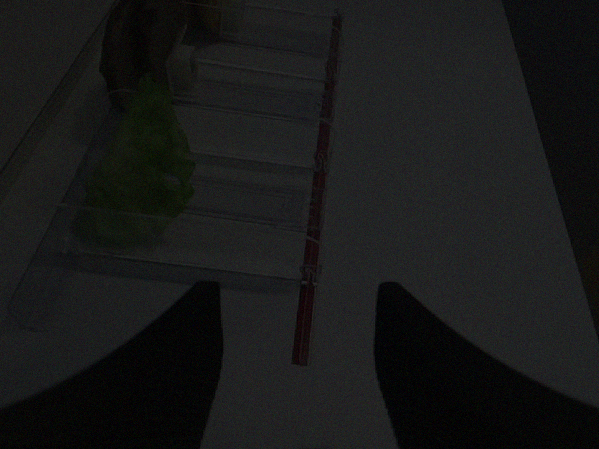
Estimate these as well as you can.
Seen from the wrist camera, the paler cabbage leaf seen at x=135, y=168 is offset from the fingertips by 105 millimeters to the left.
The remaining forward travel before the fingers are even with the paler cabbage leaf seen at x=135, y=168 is 179 millimeters.
